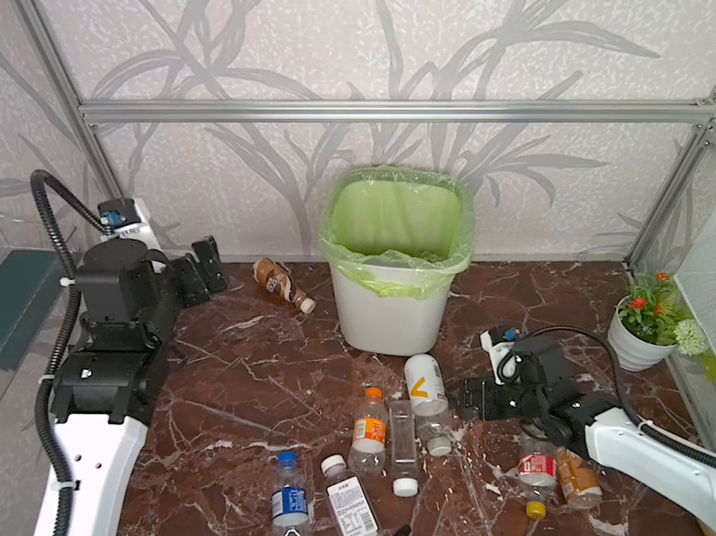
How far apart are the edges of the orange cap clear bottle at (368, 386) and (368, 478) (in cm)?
17.3
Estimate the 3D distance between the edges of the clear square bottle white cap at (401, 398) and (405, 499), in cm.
17.5
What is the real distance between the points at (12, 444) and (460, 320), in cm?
86.0
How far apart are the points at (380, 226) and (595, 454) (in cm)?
61.3
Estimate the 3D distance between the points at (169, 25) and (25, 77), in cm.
25.3
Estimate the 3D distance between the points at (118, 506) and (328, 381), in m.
0.598
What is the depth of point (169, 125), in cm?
101.1
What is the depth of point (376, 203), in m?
1.017
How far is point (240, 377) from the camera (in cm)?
104.0
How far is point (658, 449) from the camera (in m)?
0.540
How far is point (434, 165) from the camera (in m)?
1.100
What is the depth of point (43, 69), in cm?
88.2
